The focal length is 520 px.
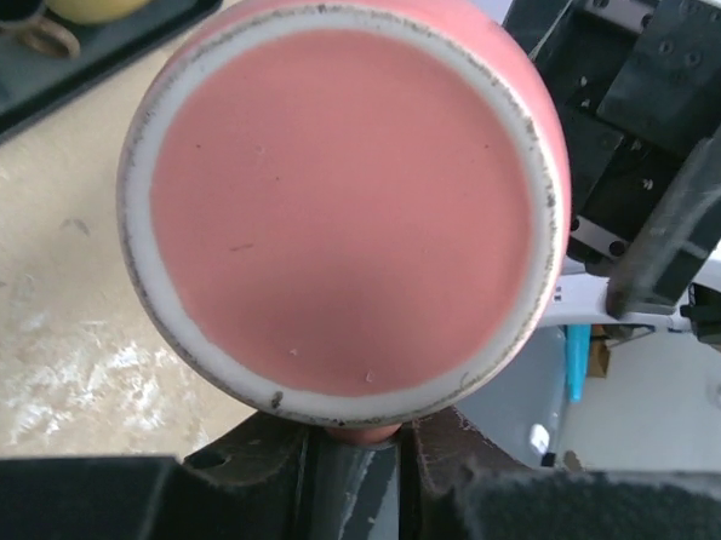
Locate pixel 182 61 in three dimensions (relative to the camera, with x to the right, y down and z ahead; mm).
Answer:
(-23, -27, 70)

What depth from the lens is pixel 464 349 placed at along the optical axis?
7.5cm

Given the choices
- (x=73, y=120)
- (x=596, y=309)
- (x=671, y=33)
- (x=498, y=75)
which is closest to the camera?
(x=498, y=75)

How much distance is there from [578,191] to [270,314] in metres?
0.155

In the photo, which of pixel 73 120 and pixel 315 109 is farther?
pixel 73 120

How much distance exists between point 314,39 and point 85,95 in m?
0.435

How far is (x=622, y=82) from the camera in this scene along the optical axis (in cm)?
18.2

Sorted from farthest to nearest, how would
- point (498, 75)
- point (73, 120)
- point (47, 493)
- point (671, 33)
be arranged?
point (73, 120) > point (671, 33) > point (498, 75) > point (47, 493)

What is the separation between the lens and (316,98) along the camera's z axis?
68 mm

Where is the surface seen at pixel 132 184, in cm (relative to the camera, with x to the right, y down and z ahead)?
(-3.2, -1.2, 7.5)

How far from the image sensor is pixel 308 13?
0.065 m

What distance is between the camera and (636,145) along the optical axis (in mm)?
188

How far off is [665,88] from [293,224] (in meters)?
0.167

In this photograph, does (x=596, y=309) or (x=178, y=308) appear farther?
(x=596, y=309)

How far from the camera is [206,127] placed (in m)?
0.072

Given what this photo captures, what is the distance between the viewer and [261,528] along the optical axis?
0.052 meters

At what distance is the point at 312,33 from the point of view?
0.216 feet

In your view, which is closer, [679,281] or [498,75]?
[498,75]

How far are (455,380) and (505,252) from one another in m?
0.021

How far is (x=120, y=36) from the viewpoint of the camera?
454 millimetres

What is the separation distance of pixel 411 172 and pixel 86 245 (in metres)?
0.412

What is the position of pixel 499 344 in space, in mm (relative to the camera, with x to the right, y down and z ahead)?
(20, 11, 74)

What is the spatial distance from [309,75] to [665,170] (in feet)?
0.556
